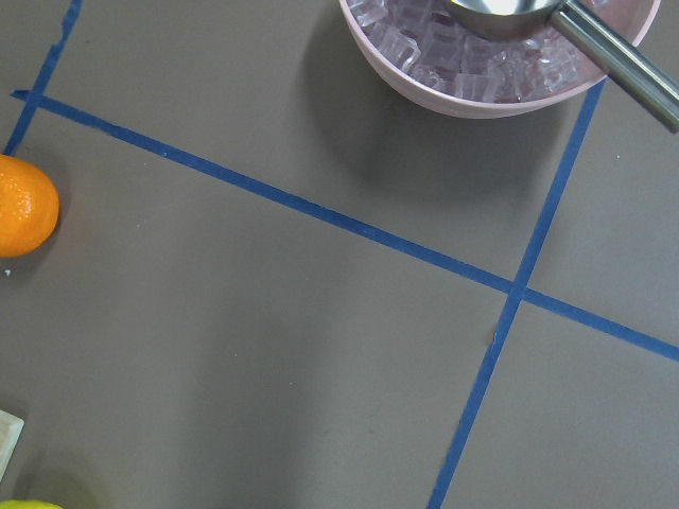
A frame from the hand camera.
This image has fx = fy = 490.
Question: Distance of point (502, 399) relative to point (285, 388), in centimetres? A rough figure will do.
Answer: Approximately 16 cm.

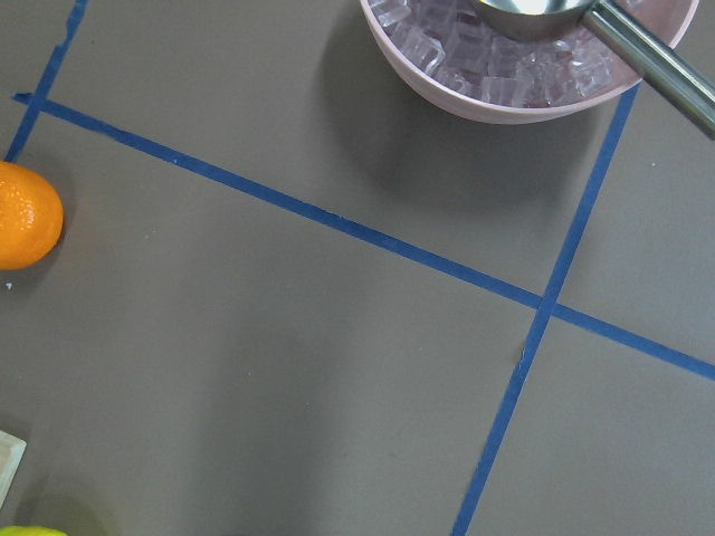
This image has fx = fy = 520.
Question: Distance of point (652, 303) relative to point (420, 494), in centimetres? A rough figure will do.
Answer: Approximately 21 cm.

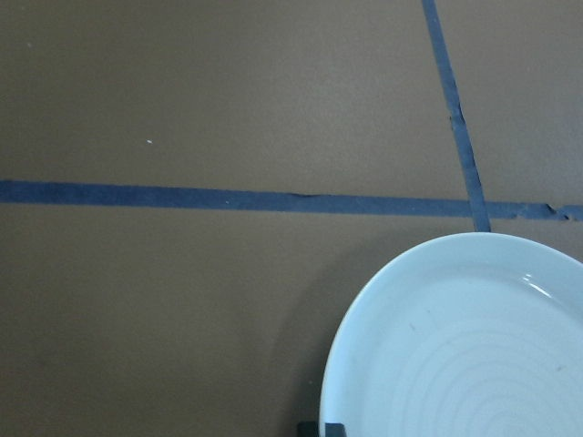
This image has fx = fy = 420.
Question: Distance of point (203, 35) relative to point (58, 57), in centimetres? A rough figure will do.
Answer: Approximately 8 cm.

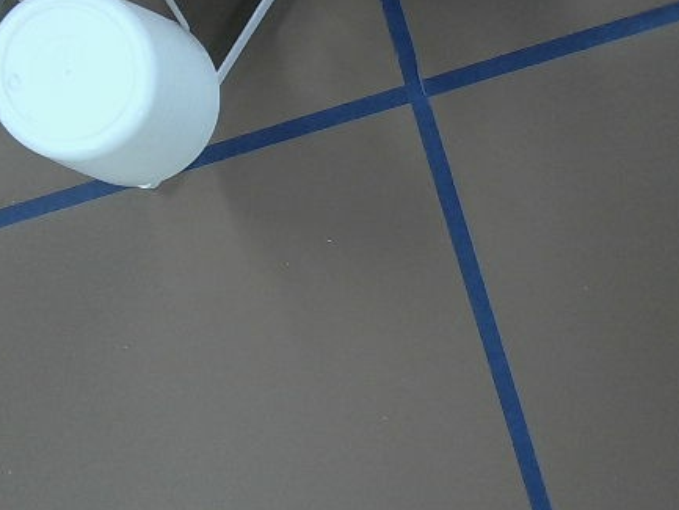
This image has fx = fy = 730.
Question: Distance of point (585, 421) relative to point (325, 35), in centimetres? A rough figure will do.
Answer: Approximately 25 cm.

